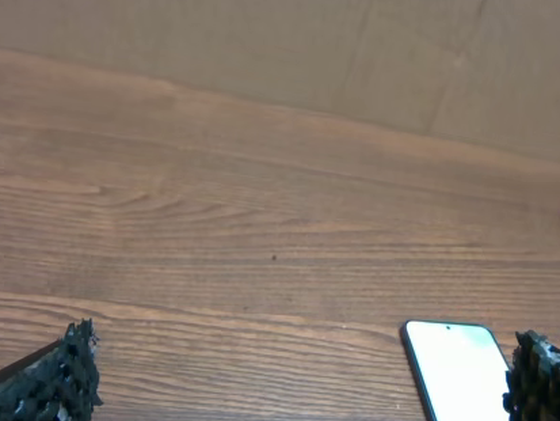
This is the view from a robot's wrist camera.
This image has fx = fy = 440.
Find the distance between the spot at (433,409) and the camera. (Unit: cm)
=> roughly 27.5 centimetres
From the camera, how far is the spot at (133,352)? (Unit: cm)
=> roughly 27.2 centimetres
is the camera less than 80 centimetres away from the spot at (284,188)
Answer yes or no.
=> yes
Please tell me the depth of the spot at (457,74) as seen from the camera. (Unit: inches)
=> roughly 23.9 inches
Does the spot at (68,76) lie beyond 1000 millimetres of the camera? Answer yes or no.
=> no
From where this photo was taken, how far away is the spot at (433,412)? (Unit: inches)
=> roughly 10.8 inches
